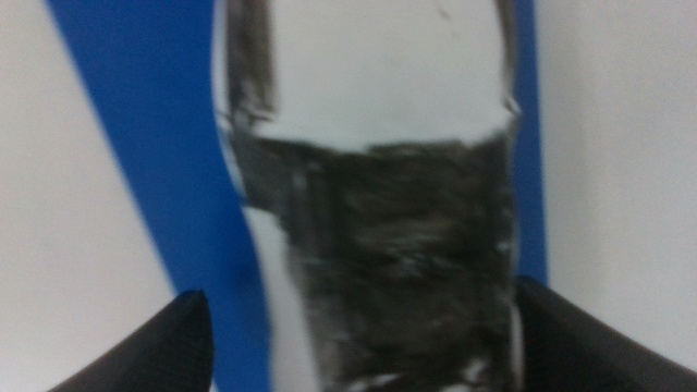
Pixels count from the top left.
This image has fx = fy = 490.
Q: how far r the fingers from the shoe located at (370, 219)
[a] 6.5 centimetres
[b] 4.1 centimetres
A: b
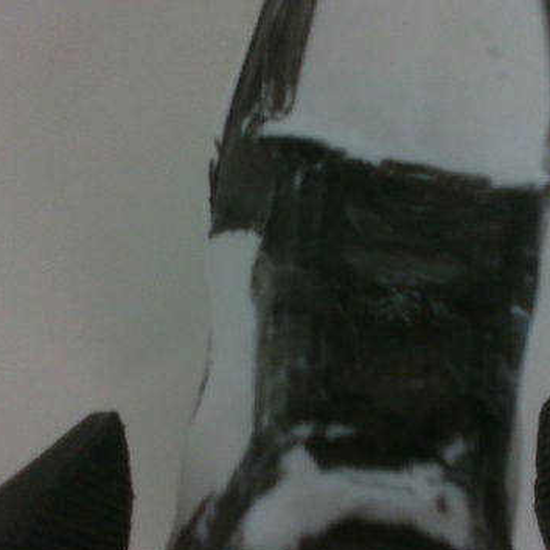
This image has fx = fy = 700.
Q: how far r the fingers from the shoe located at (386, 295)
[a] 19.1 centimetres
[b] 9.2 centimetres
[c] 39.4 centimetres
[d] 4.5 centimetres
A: d
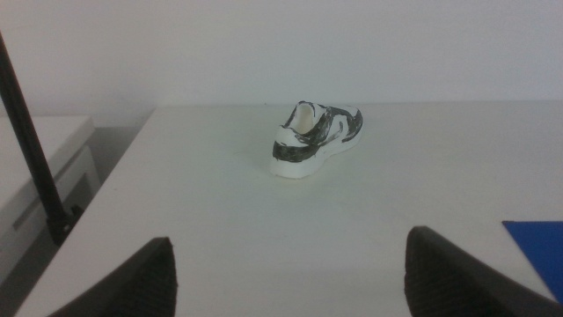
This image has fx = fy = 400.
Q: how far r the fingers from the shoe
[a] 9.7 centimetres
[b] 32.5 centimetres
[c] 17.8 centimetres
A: b
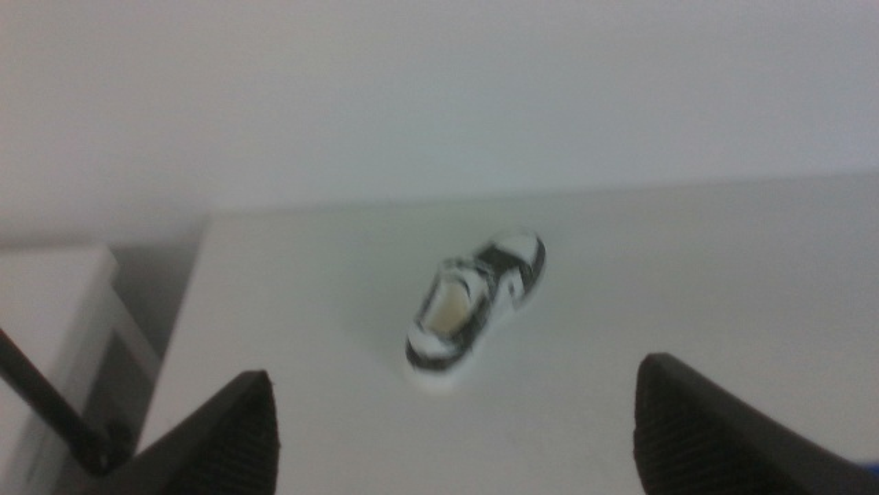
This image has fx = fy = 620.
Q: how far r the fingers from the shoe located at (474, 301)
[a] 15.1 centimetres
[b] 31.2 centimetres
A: b
